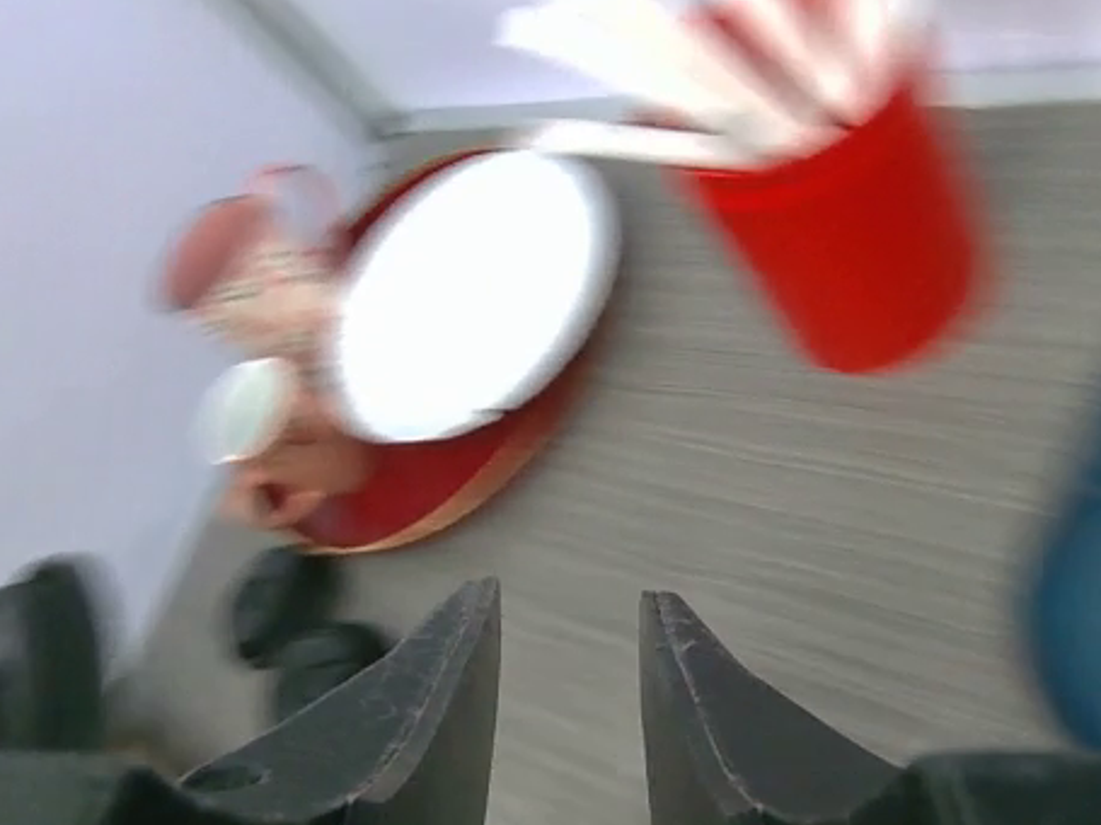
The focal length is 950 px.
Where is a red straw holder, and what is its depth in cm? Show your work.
Position in the image: (855, 235)
Edges: (758, 279), (966, 189)
Size in the image = √((966 - 758)² + (279 - 189)²) = 227 px
True size ≈ 9.3 cm
Distance from the camera = focal length × true size / size in the image = 950 × 9.3 / 227 = 38.9 cm
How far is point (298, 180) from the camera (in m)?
0.647
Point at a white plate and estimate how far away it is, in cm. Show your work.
Position in the image: (477, 286)
Edges: (344, 421), (594, 171)
Size in the image = √((594 - 344)² + (421 - 171)²) = 354 px
True size ≈ 21.4 cm
Distance from the camera = focal length × true size / size in the image = 950 × 21.4 / 354 = 57.4 cm
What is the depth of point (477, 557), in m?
0.551
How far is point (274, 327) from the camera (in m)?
0.619
